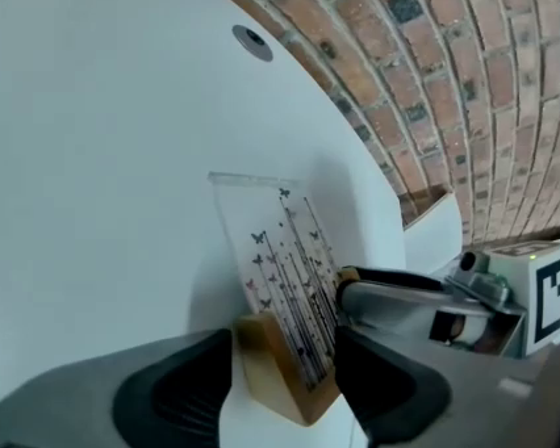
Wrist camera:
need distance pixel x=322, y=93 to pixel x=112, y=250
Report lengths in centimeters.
approx. 33.2 cm

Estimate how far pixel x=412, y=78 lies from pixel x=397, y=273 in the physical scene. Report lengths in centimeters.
approx. 31.5 cm

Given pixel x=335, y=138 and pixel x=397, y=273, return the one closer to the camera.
pixel x=397, y=273

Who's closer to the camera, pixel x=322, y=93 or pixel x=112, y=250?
pixel x=112, y=250

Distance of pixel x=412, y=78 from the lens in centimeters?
approx. 24.7 cm

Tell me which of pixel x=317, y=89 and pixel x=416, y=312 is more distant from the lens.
pixel x=317, y=89

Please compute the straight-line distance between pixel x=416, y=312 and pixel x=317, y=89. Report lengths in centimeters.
approx. 31.1 cm

